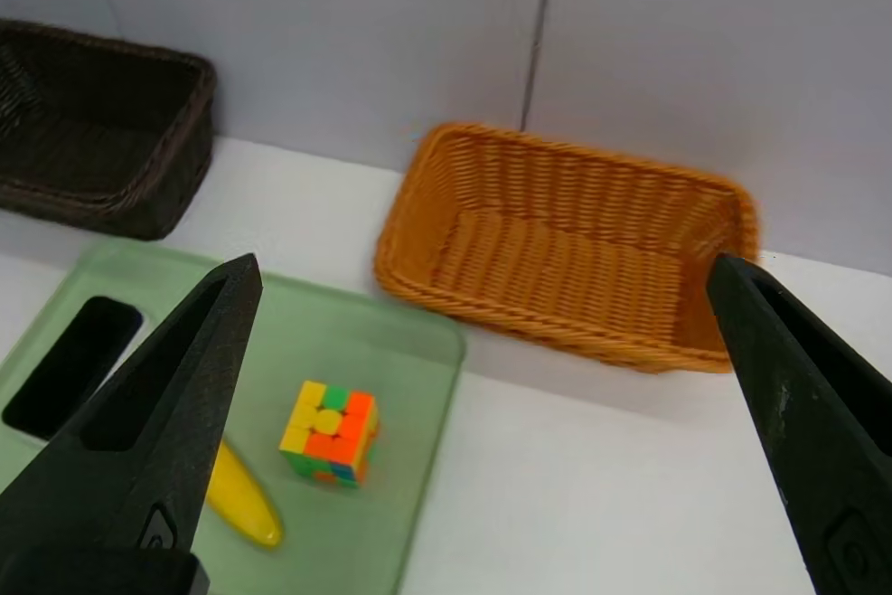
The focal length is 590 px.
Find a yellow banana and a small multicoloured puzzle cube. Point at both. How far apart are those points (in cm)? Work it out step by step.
Yellow banana: pixel (235, 498), depth ≈ 42.1 cm
Small multicoloured puzzle cube: pixel (332, 430), depth ≈ 42.6 cm
Offset across the image ≈ 8.4 cm
Depth offset = 42.6 − 42.1 = 0.5 cm
Total distance = √(offset across the image² + depth offset²) = √(8.4² + 0.5²) = 8.4 cm
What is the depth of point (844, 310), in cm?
55.6
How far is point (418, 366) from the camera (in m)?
0.52
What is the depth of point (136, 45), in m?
0.58
